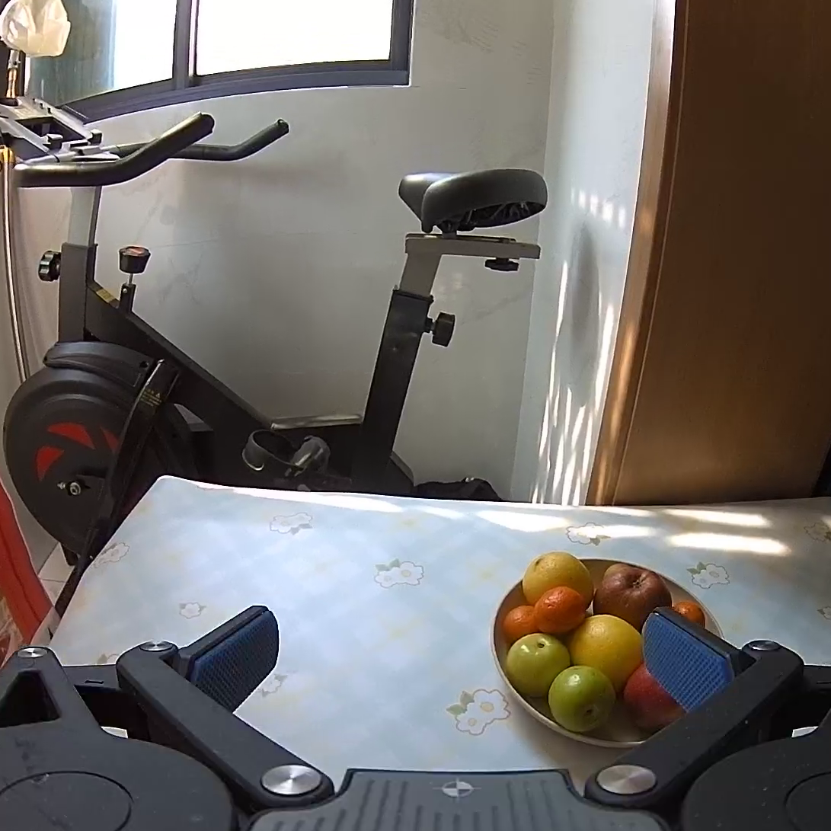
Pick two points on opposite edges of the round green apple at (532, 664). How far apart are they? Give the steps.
Real size ≈ 4.7 cm
Opposite edges: (514, 687), (556, 637)
Size in the image = √((556 - 514)² + (687 - 637)²) = 65 px
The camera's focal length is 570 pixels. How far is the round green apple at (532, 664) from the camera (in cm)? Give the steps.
Distance from the camera = focal length × real size / size in the image = 570 × 4.7 / 65 = 41.2 cm
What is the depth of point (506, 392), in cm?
126.0
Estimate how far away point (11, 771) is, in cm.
4.9
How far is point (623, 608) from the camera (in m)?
0.426
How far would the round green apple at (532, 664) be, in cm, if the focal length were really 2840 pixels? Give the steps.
Distance from the camera = focal length × real size / size in the image = 2840 × 4.7 / 65 = 205.4 cm
